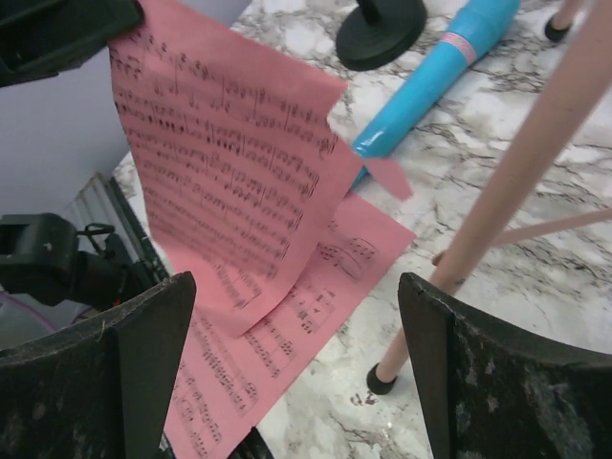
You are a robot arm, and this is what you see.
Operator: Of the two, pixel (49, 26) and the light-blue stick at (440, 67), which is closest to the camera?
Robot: pixel (49, 26)
